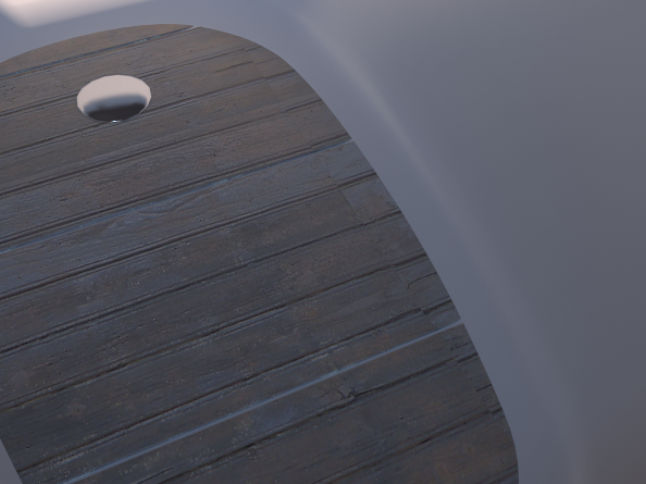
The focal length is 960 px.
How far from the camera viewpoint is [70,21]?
1.75 m

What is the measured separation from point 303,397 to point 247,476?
129 mm

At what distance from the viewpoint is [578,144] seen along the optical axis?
1199 mm

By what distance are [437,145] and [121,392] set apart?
588 mm

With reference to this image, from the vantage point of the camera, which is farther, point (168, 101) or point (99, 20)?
point (99, 20)

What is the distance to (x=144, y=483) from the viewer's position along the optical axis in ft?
3.86

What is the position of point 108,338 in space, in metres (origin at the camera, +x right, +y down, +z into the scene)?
(-0.29, 0.13, 1.31)

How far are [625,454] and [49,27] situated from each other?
4.02 feet

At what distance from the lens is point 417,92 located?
150cm

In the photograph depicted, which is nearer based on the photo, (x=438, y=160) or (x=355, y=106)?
(x=438, y=160)

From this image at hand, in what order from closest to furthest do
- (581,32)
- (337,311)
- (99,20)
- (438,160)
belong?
(581,32)
(337,311)
(438,160)
(99,20)

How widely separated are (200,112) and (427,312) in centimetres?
54

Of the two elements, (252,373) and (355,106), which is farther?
(355,106)

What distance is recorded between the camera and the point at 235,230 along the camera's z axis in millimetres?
1442

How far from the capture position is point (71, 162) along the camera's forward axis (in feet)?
5.02

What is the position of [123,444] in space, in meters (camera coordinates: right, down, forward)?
(-0.24, 0.25, 1.21)

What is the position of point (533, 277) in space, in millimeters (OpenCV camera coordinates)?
(281, 48, 1281)

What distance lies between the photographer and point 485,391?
1.26 m

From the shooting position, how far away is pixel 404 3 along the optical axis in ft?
4.96

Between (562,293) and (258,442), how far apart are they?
0.43 meters

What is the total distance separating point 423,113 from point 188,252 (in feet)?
1.38

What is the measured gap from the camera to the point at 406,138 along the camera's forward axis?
1.52 meters

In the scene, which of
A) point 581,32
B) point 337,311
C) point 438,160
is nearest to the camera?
point 581,32
